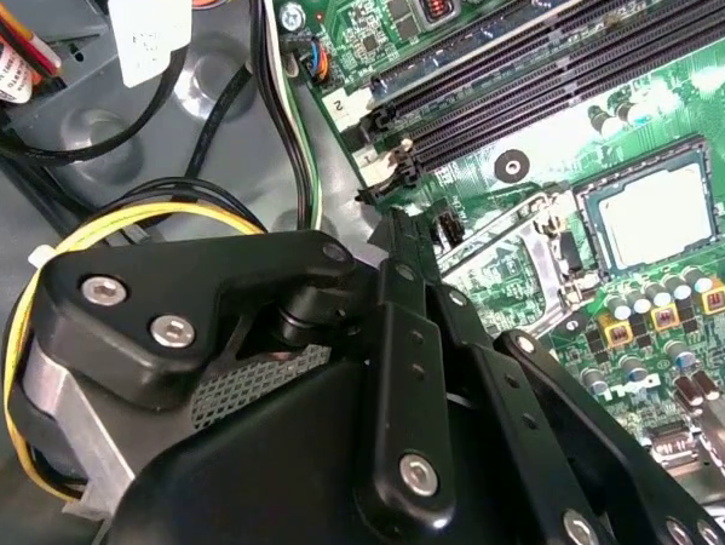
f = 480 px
Comparing the point at (688, 270) with the point at (613, 18), the object at greater depth is the point at (688, 270).
The distance between the lens and the cpu @ (650, 213) is 165 millimeters.
Seen from the camera, of the point at (502, 115) and the hinged metal socket plate @ (546, 269) the further one is the hinged metal socket plate @ (546, 269).
From where the picture was taken, the point at (257, 290) is about 96 millimeters away.
Relative to the camera, the point at (591, 274) sits at a depth of 184 millimeters.
Measured from the camera, the point at (560, 73) is 146 millimeters away.
Straight-line distance, the cpu @ (650, 213) to the hinged metal socket plate @ (546, 269): 40 millimeters.
